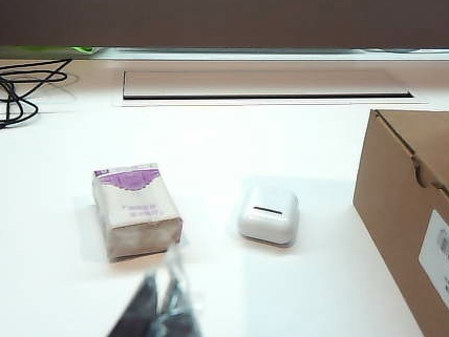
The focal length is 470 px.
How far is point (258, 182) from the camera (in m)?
0.42
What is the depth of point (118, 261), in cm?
33.0
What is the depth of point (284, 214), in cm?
34.8
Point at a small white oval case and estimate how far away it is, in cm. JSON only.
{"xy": [269, 214], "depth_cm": 34.7}
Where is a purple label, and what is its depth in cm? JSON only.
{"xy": [130, 180], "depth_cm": 36.8}
